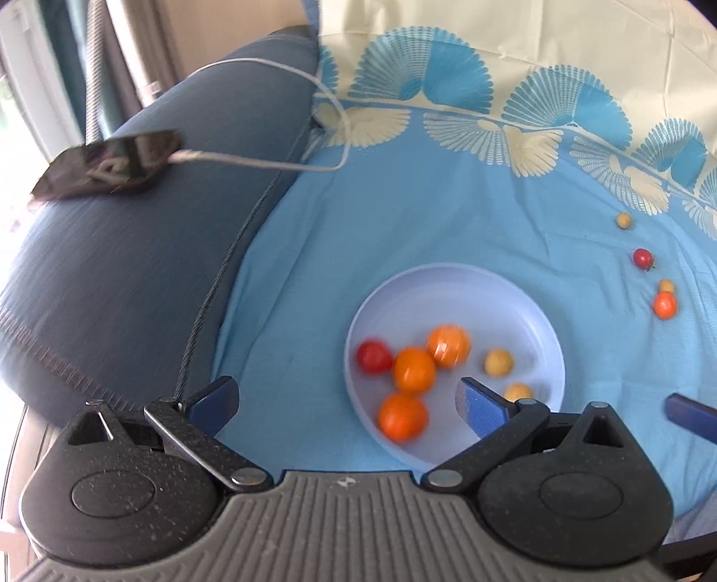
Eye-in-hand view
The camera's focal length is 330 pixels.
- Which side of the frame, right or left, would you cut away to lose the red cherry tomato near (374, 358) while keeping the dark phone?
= right
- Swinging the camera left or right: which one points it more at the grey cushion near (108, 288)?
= left
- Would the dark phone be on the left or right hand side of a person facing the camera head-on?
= right
